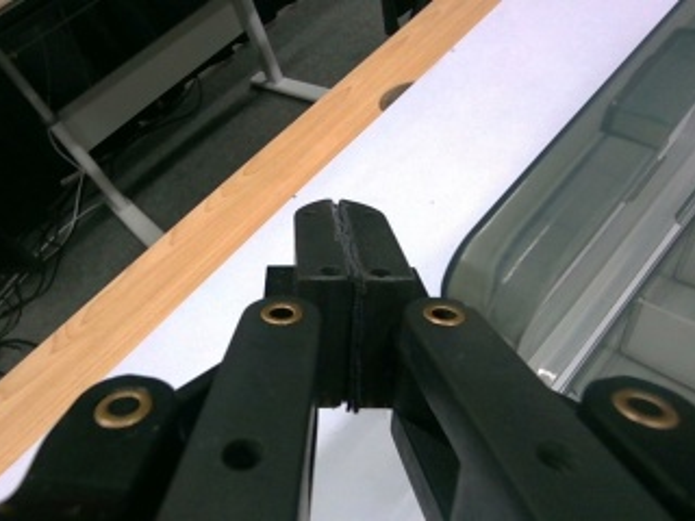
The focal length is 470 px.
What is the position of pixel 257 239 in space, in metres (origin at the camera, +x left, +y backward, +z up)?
(0.064, -0.327, 0.014)

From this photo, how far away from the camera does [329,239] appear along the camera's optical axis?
4.01 inches

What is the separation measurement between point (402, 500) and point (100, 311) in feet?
0.886

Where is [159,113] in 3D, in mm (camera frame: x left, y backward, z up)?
(814, -1968, 635)

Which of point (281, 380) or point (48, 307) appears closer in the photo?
point (281, 380)

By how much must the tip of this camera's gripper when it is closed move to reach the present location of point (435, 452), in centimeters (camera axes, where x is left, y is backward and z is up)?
(-1.5, 3.4, -2.9)

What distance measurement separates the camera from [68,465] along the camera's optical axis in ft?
0.163

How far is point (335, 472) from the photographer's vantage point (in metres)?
0.216

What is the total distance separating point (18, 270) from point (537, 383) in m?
1.644

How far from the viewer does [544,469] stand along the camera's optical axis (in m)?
0.051

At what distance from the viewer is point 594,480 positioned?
0.165 ft

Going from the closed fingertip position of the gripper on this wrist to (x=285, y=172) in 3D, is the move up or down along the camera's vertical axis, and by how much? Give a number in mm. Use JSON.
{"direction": "up", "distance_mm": 78}

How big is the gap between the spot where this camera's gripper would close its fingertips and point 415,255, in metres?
0.176

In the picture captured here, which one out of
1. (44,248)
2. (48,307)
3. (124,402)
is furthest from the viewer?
(44,248)

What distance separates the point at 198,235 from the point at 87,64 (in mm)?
1527

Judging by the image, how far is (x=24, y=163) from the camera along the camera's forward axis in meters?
1.589

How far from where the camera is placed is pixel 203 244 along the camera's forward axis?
37.1 cm

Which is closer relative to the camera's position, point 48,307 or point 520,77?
point 520,77

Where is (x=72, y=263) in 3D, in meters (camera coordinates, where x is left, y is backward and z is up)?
(0.934, -1.518, -0.011)

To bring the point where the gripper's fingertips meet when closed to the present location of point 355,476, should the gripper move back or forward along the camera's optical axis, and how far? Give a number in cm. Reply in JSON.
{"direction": "forward", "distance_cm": 10.1}

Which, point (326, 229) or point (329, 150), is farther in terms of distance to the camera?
point (329, 150)

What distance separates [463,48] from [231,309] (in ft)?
0.980

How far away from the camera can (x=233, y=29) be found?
1700 mm

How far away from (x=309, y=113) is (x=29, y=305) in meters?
1.428

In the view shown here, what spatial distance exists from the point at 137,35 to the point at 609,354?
1.859 meters

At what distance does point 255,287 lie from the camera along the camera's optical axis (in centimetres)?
29.9

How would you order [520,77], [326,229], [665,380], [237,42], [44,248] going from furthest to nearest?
[237,42]
[44,248]
[520,77]
[665,380]
[326,229]
